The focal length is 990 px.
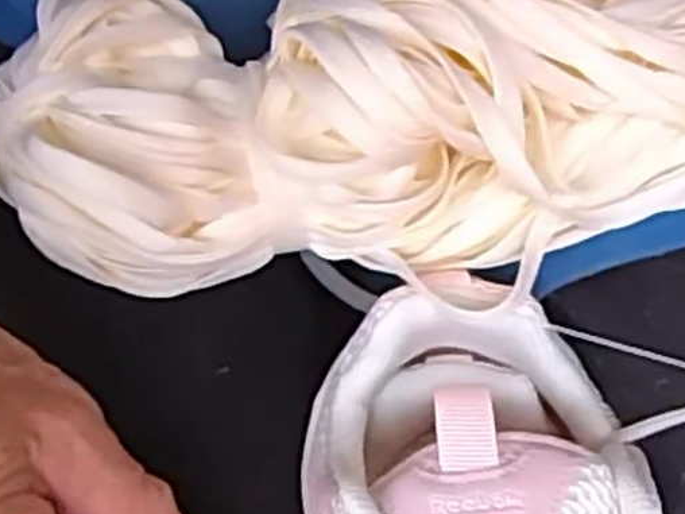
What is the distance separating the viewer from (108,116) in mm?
277

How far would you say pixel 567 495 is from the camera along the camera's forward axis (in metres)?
0.26

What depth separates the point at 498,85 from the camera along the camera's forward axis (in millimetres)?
272

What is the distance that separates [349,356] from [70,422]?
10.1 cm

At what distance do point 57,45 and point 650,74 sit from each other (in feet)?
0.57

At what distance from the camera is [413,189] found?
0.944ft

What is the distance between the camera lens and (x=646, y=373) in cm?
28.8

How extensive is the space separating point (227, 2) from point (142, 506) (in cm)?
17.4

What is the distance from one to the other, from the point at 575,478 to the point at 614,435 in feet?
0.11

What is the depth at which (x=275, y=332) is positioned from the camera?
34.1cm

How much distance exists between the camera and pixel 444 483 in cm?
26.2

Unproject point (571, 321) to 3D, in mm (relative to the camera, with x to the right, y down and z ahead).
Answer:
(68, 18, 301)

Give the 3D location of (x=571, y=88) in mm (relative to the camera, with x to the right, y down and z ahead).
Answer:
(66, -49, 283)

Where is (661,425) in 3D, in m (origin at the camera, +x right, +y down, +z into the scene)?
(0.088, 0.046, 0.283)

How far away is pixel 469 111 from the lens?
0.27 meters

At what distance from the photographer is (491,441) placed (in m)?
0.27
